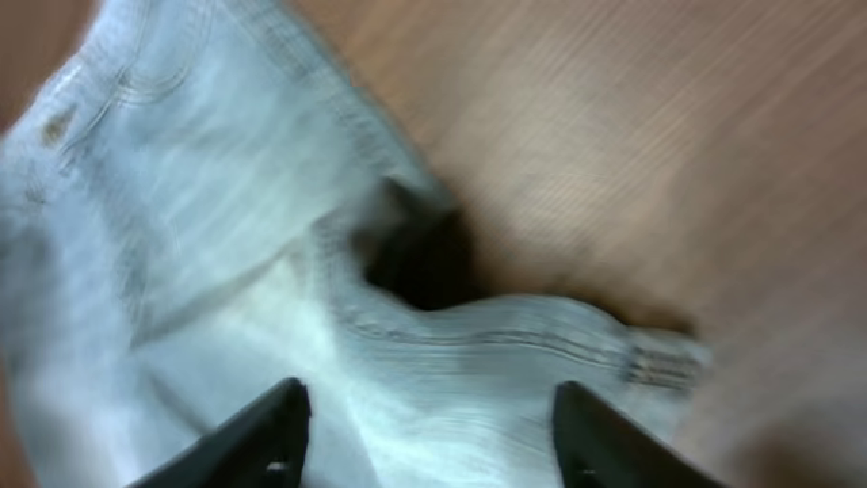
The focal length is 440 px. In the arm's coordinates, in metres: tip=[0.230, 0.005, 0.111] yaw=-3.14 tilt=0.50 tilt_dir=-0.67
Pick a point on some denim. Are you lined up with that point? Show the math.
Denim: pixel (206, 164)
Going straight down, the gripper lands at: (510, 314)
Error right in the picture ≈ -0.213 m
Error up in the picture ≈ 0.060 m
Picture right, in the arm's axes = (cos(yaw), sin(yaw)) = (cos(-3.14), sin(-3.14)) = (-1.000, -0.002)
Picture up, in the arm's axes = (-sin(yaw), cos(yaw)) = (0.002, -1.000)
Move = error right × picture right + error up × picture up = -0.213 × (-1.000, -0.002) + 0.060 × (0.002, -1.000) = (0.213, -0.060) m
Goal = tip + move = (0.230, 0.005) + (0.213, -0.060) = (0.443, -0.055) m
Distance to move = √(0.213² + (-0.060)²) = 0.221 m
Lined up (within 0.02 m)? 0.221 ≥ 0.02, so no
